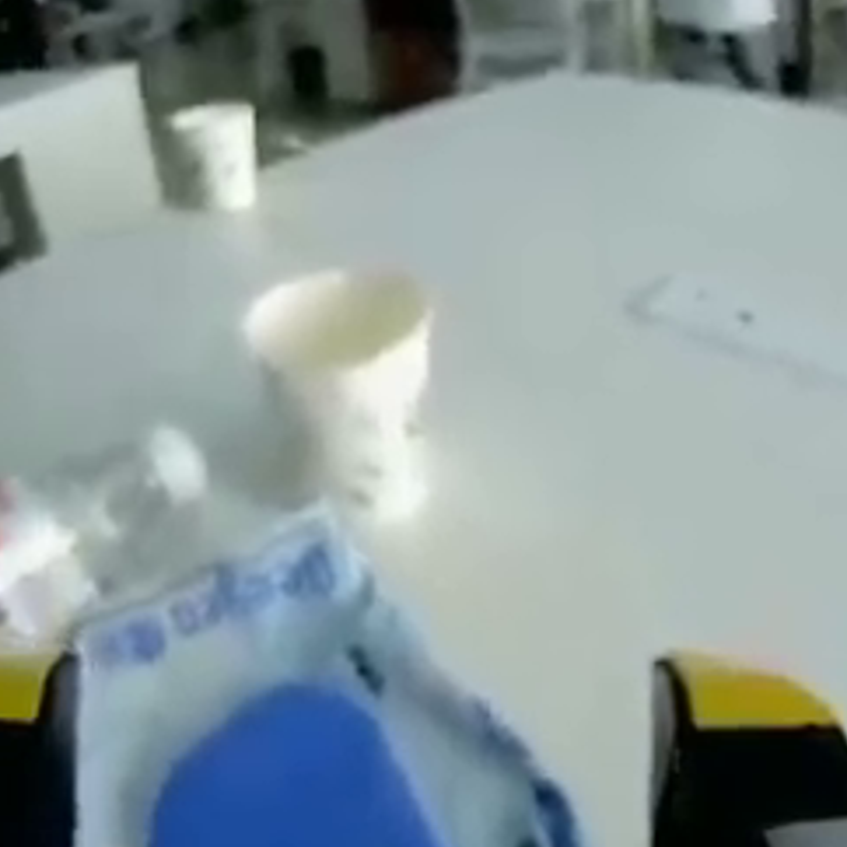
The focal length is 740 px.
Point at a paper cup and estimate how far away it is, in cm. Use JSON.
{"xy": [337, 341], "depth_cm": 27.8}
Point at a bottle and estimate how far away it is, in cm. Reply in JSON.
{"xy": [19, 561], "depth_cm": 21.5}
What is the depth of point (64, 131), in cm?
182.3
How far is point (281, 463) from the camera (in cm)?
31.7
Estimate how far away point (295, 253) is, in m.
0.52
